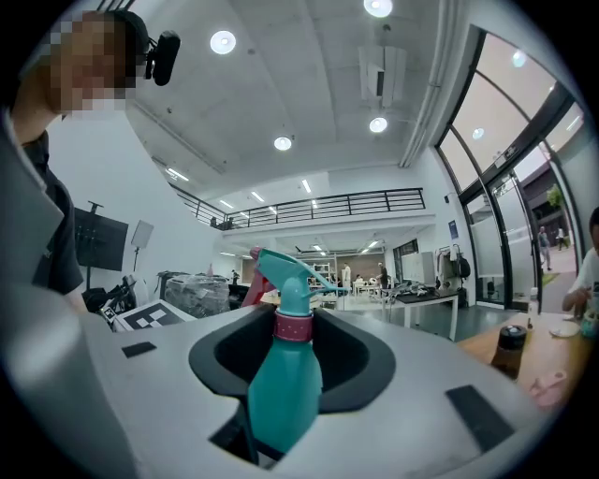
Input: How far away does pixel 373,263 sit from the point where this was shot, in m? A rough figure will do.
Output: That's 6.16 metres.
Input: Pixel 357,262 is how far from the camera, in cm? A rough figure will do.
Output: Maybe 638 centimetres.
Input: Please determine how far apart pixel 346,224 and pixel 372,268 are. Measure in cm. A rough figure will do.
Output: I'd say 361 centimetres.
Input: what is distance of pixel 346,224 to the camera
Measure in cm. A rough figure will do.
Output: 390 centimetres from the camera.
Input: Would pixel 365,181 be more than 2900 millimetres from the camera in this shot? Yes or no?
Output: Yes.
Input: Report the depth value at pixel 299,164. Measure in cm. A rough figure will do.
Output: Roughly 464 centimetres from the viewpoint.
